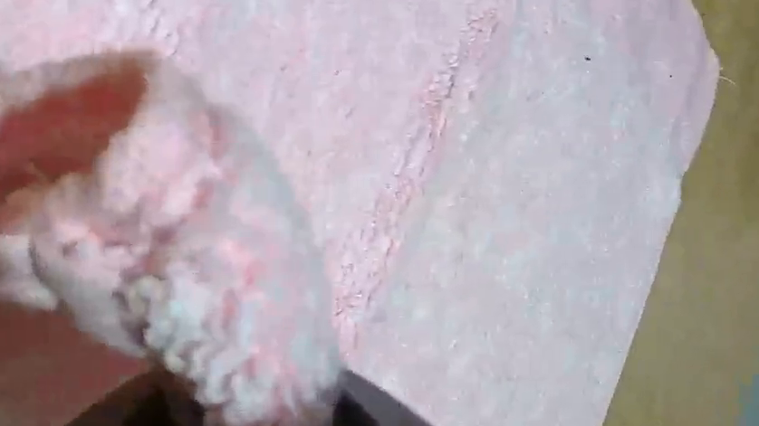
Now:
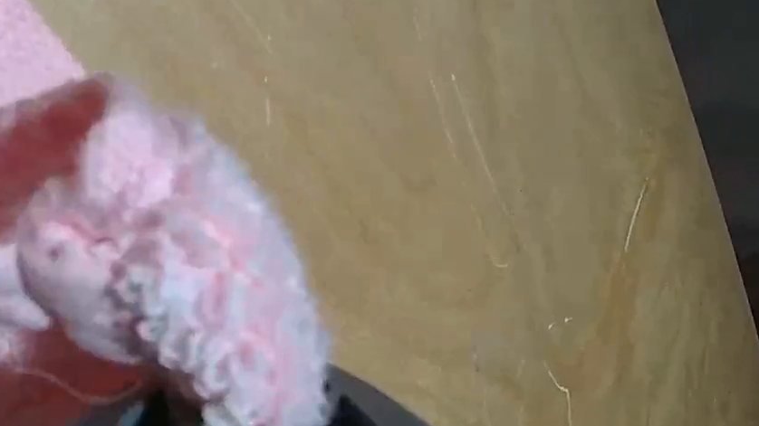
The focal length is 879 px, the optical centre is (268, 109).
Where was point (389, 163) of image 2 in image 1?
out of view
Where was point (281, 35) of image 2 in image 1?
out of view
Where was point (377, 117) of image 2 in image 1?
out of view
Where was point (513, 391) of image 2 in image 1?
out of view
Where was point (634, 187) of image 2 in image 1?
out of view
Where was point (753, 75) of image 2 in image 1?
out of view
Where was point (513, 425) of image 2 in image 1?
out of view
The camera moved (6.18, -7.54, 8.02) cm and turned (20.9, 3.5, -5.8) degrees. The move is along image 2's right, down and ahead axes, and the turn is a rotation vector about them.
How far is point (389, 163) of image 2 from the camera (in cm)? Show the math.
In image 1: out of view, so can't triangulate
Estimated depth ≈ 22.6 cm
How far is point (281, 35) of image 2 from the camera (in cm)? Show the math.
In image 1: out of view, so can't triangulate
Estimated depth ≈ 19.8 cm
